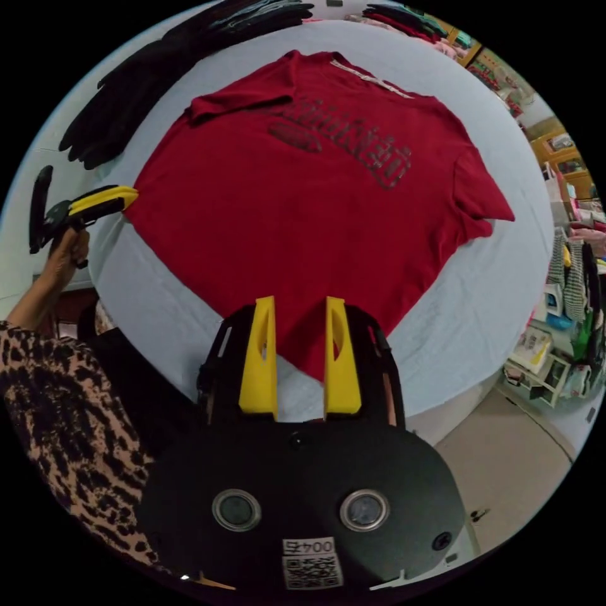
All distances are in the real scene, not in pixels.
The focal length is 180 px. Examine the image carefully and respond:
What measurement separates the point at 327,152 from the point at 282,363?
362 millimetres

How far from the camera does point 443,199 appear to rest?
0.212 meters

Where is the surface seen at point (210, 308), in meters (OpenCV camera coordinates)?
(-0.166, -0.002, 0.285)

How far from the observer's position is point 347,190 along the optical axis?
0.753 ft

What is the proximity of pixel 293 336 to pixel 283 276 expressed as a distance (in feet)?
0.315

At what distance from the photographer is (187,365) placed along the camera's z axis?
0.323 meters

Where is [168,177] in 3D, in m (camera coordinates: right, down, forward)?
(-0.271, -0.262, 0.228)

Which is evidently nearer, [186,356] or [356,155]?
[356,155]

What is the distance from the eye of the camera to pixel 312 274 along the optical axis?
25.9 centimetres

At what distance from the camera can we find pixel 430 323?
0.267 meters

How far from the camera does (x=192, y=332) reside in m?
0.300

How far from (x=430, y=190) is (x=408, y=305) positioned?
20.2 centimetres

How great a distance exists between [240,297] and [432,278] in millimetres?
312

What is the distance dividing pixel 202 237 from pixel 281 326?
0.201m

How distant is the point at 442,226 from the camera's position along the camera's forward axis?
22.1 centimetres

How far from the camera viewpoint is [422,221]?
0.227m

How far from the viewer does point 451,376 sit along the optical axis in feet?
0.942

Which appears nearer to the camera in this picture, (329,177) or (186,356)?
(329,177)

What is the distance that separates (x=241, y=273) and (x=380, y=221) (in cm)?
22.9

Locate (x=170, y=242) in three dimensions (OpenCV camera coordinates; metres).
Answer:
(-0.251, -0.125, 0.259)
